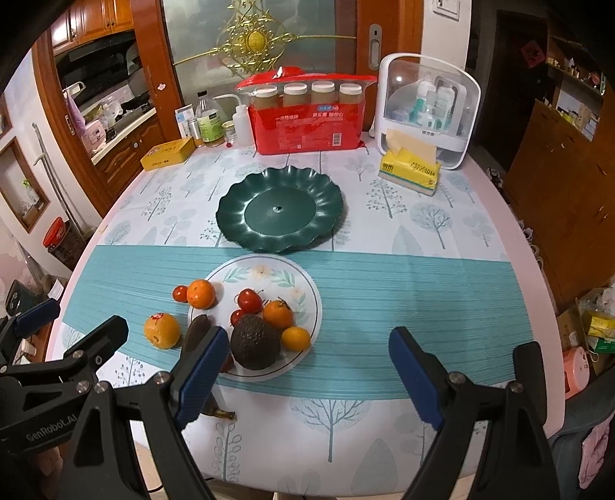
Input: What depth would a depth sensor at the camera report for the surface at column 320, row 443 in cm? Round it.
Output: Roughly 22cm.
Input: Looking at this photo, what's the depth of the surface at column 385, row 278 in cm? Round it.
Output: The surface at column 385, row 278 sits about 35cm away.
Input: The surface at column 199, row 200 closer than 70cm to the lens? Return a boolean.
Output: true
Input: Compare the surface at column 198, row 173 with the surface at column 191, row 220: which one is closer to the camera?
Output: Going with the surface at column 191, row 220.
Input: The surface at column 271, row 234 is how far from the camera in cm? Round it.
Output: Roughly 41cm.
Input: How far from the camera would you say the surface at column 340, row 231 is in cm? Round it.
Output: It's roughly 41cm from the lens.
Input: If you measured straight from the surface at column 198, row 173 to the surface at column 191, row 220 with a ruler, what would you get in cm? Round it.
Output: Straight line: 20cm.
